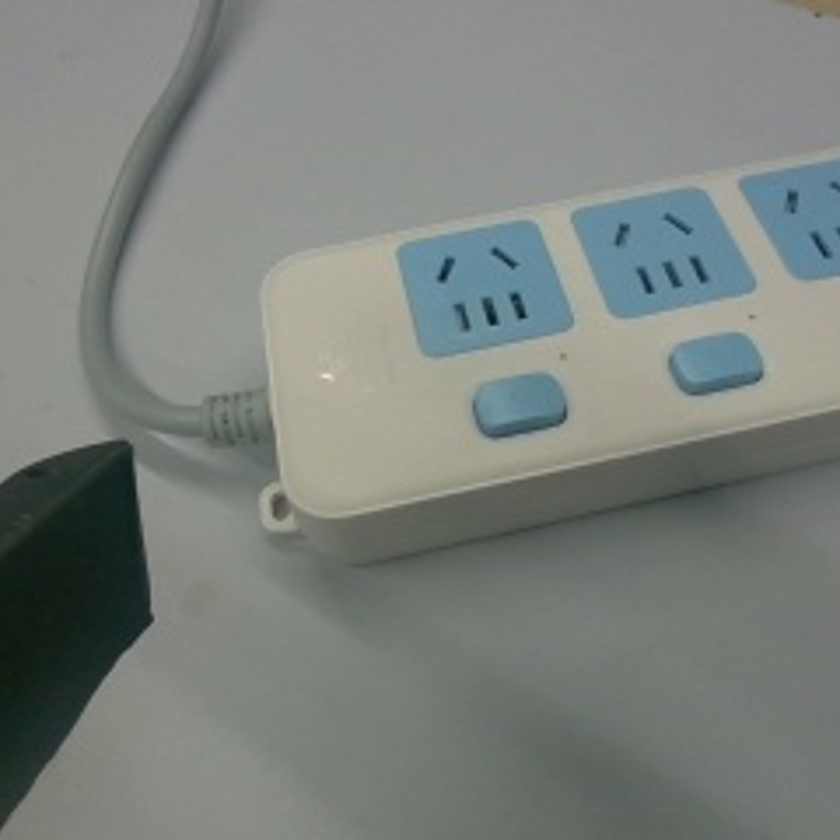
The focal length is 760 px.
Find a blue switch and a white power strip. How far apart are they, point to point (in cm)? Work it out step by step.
Blue switch: pixel (519, 400), depth ≈ 15.3 cm
White power strip: pixel (561, 358), depth ≈ 16.0 cm
Offset across the image ≈ 1.3 cm
Depth offset = 16.0 - 15.3 = 0.7 cm
Total distance = √(offset across the image² + depth offset²) = √(1.3² + 0.7²) = 1.5 cm
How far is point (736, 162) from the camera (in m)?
0.231
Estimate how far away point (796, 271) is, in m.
0.168
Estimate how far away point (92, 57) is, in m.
0.279
